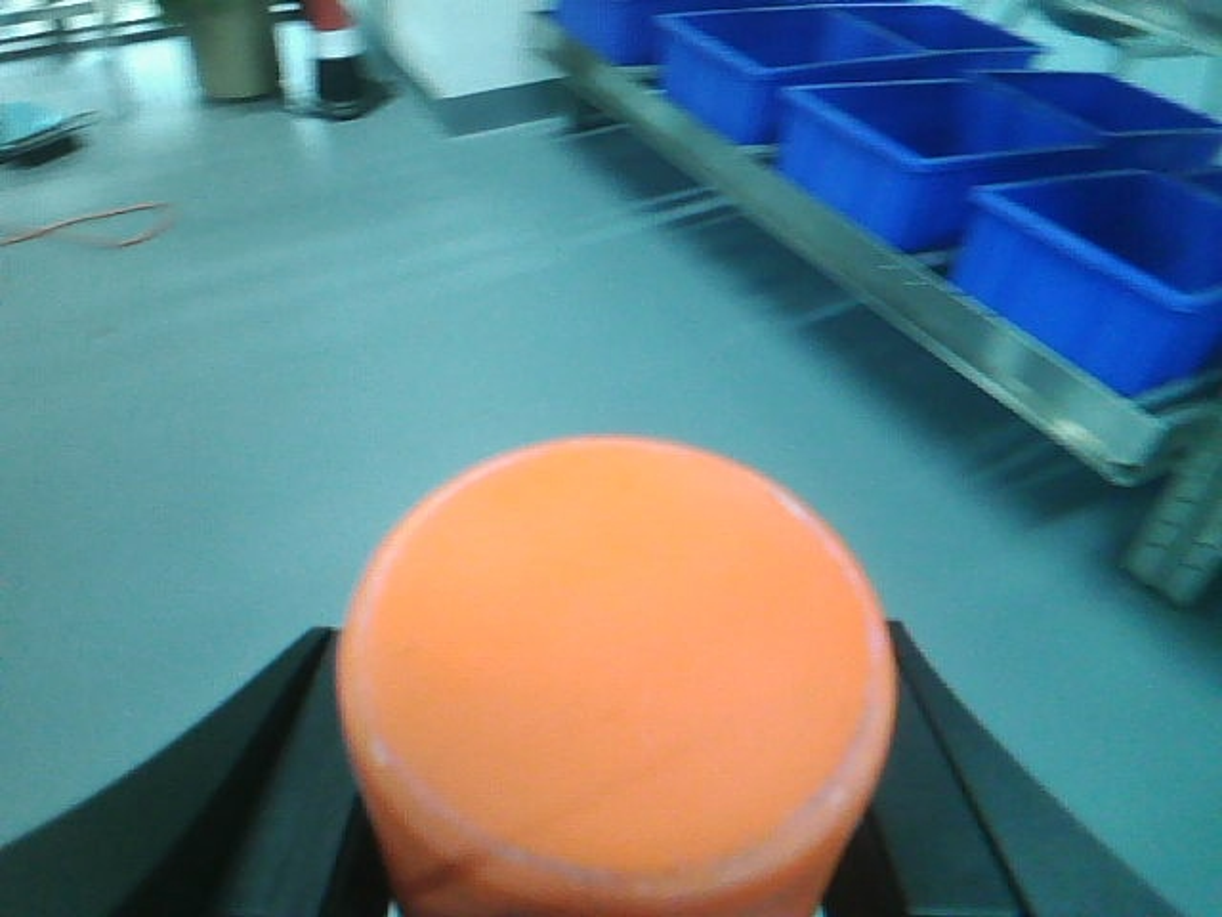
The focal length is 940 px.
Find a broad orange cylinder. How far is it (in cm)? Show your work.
Pixel: (615, 652)
Edge pixels: (337, 677), (896, 677)
Size in the image = 896 - 337 = 559 px
True size: about 5.5 cm
Depth = focal length * true size / size in the image = 940 * 5.5 / 559 = 9.2 cm
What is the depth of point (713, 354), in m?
1.90
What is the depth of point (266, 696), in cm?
11.1
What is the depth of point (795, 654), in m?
0.09
